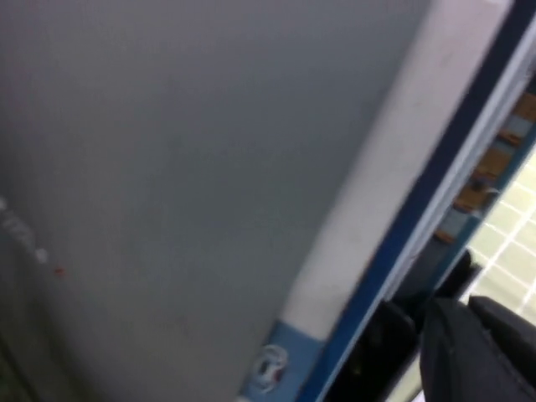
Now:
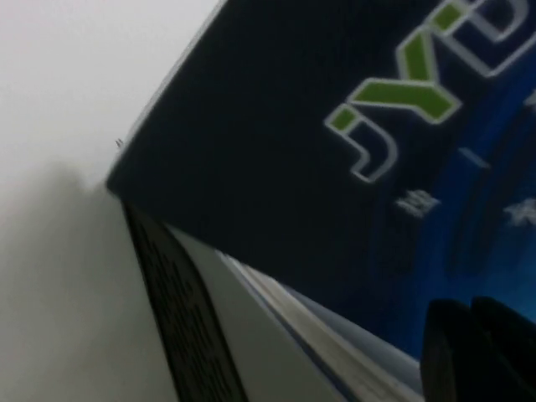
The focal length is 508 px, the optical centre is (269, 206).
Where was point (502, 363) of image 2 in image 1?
on the gripper
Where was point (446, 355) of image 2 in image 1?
on the gripper
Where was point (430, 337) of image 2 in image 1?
on the gripper
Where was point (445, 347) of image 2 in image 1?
on the gripper
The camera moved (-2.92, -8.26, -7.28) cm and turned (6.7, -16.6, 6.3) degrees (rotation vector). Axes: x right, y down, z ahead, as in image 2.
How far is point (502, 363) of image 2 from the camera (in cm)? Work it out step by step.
Same point in image 1: it moves with the camera, so can't triangulate
Depth by eye ≈ 8.6 cm
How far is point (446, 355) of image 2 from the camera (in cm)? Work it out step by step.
Same point in image 1: it moves with the camera, so can't triangulate
Depth by eye ≈ 9.6 cm
